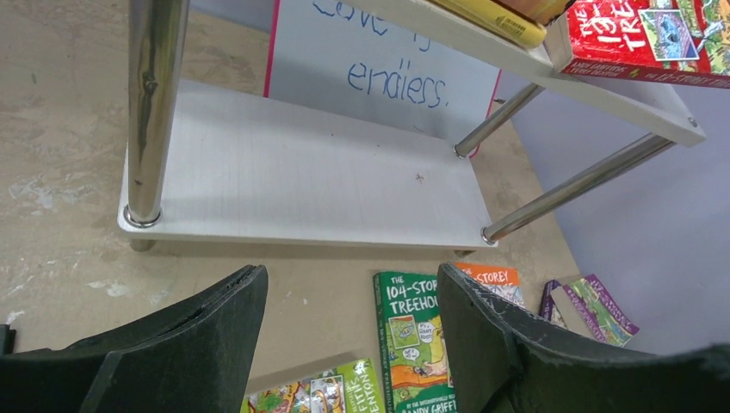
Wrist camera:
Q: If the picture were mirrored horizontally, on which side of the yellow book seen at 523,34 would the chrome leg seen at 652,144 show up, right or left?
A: Left
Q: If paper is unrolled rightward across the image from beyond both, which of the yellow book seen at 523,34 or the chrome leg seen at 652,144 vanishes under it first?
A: The yellow book
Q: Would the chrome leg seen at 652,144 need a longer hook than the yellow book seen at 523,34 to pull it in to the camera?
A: Yes
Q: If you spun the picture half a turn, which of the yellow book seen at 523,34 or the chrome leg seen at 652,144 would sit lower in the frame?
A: The yellow book
